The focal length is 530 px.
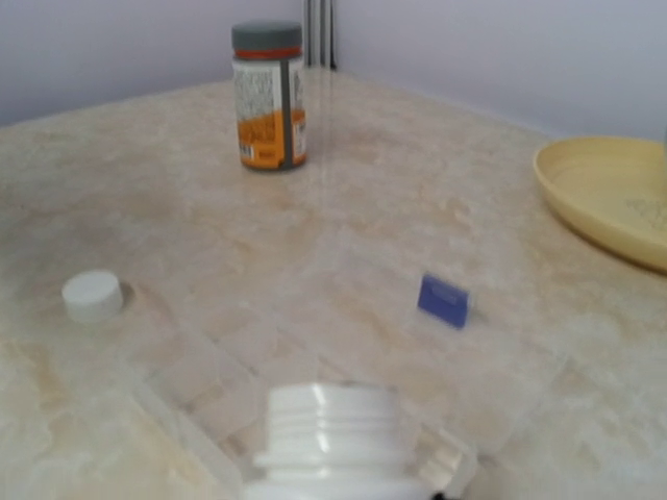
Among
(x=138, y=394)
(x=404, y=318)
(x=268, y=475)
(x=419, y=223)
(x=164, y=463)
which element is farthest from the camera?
(x=419, y=223)

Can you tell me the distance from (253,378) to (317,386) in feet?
0.432

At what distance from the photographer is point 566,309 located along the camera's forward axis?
25.1cm

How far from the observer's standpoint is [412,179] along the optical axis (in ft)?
1.282

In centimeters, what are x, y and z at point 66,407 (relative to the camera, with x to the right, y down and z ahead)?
(-10.4, 6.3, 19.4)

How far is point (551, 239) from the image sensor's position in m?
0.313

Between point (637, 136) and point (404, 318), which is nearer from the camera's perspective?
point (404, 318)

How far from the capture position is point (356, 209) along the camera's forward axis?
13.64 inches

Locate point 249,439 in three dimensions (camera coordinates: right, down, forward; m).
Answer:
(-0.028, 0.068, 0.185)

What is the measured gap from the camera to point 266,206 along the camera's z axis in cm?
35.0

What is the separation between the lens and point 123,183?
386mm

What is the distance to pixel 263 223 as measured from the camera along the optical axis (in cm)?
33.0

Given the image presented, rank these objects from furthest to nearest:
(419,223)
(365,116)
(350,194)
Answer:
(365,116)
(350,194)
(419,223)

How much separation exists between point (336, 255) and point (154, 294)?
0.101m

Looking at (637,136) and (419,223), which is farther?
(637,136)

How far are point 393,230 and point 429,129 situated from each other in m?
0.211

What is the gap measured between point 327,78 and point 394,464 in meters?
0.663

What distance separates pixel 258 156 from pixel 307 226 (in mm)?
96

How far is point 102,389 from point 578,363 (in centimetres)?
20.3

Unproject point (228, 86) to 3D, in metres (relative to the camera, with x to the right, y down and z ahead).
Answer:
(-0.126, -0.207, 0.651)

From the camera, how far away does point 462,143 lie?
466mm

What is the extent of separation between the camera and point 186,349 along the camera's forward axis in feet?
0.745
